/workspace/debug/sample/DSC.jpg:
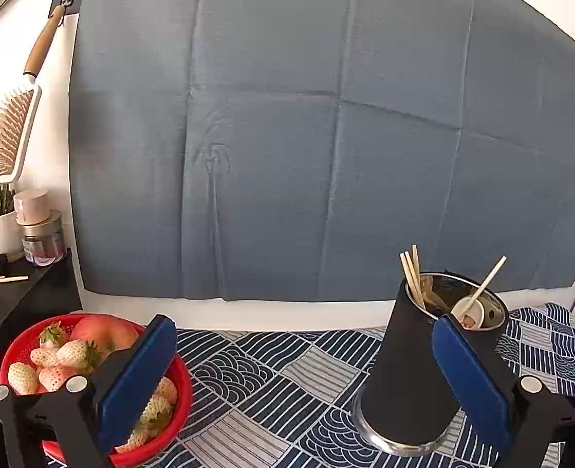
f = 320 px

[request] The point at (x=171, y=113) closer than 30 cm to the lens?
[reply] No
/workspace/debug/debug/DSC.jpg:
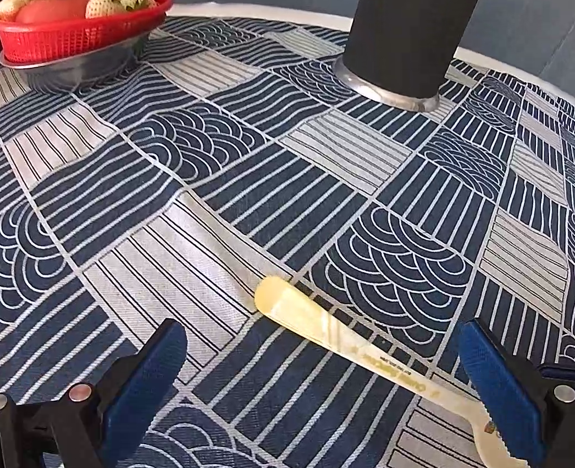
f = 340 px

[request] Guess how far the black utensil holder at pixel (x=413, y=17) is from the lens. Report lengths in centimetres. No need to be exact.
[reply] 22 cm
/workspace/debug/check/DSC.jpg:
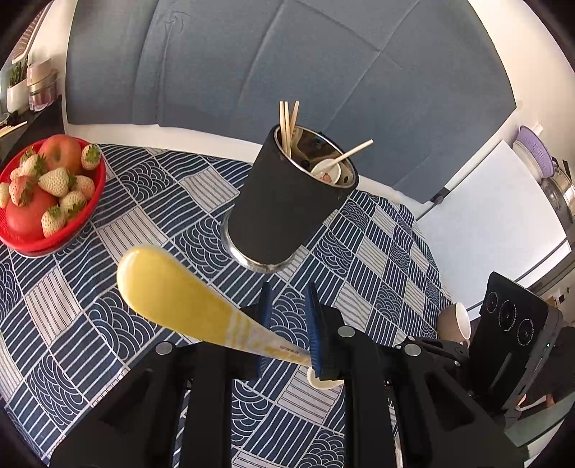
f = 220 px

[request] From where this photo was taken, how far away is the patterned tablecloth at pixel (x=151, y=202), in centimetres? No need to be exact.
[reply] 27 cm
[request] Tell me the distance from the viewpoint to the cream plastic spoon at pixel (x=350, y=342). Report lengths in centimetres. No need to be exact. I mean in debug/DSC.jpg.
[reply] 13 cm
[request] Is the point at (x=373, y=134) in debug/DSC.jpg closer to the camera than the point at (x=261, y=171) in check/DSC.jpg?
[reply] No
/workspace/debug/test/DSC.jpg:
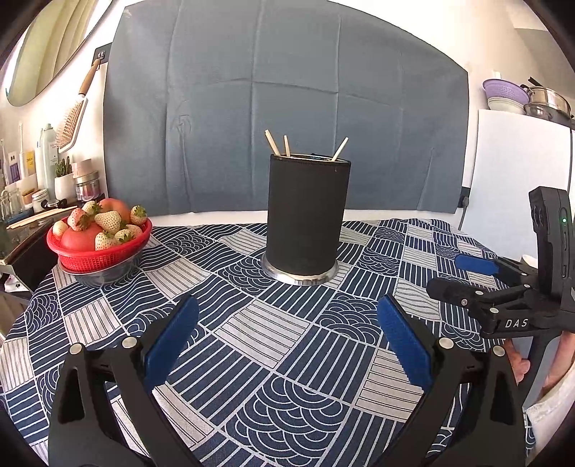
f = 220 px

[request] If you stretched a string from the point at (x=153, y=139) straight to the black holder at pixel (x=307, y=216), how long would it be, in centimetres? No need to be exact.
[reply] 41 cm
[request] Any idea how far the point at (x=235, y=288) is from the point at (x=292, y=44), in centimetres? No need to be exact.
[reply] 53 cm
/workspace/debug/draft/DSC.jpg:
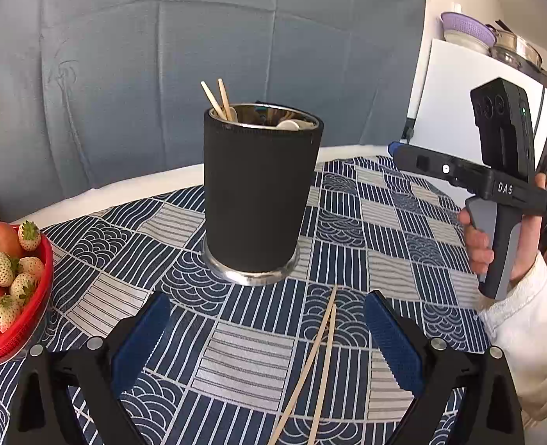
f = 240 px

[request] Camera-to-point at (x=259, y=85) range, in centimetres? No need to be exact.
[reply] 40 cm
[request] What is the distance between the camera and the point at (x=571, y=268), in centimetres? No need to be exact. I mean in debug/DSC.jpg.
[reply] 19 cm
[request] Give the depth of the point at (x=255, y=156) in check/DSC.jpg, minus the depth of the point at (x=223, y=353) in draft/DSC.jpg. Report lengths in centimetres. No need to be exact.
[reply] 25 cm
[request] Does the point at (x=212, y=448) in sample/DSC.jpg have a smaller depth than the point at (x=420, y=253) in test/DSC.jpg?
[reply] Yes
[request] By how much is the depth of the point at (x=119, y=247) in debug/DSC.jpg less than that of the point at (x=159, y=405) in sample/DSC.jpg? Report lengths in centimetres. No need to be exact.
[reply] 6 cm
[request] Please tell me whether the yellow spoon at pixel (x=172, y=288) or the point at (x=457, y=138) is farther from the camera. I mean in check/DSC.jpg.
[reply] The point at (x=457, y=138)
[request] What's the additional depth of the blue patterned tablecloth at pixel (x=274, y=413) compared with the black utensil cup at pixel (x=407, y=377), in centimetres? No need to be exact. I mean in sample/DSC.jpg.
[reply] 6 cm
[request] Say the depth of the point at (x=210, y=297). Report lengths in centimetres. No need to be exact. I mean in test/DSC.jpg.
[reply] 25 cm
